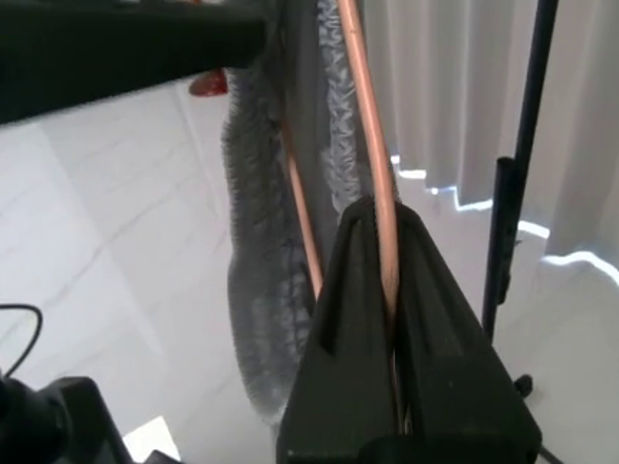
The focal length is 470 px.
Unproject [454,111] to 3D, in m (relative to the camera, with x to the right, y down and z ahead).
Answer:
(0.499, -0.414, 1.549)

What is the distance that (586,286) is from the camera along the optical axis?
4.335 ft

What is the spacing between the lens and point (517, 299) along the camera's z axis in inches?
52.83

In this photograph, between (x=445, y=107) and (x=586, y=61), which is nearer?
(x=586, y=61)

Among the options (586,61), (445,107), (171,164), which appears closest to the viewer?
(586,61)

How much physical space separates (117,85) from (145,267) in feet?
5.071

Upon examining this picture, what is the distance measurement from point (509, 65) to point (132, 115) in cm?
213.0

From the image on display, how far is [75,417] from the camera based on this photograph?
0.506m

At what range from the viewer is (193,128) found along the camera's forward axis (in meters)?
2.440

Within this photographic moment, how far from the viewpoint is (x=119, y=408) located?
1261 mm

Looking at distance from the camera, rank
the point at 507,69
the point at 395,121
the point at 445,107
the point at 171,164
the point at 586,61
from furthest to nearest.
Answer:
the point at 171,164, the point at 395,121, the point at 445,107, the point at 507,69, the point at 586,61

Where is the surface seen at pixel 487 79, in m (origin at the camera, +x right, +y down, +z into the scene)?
(0.548, -0.468, 1.375)

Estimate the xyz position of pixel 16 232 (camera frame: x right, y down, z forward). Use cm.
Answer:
(-122.3, -0.1, 200.0)

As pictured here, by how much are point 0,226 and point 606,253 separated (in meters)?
2.345

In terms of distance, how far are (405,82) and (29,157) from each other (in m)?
2.044

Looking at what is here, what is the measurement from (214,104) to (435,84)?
146.1cm

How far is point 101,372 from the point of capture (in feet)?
4.463

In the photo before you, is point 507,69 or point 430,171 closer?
point 507,69

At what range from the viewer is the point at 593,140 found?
3.854 feet

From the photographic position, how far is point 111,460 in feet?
1.565

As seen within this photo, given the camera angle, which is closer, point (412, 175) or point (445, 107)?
point (445, 107)

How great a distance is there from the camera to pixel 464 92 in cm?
144.1

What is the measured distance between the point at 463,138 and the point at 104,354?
4.353 feet
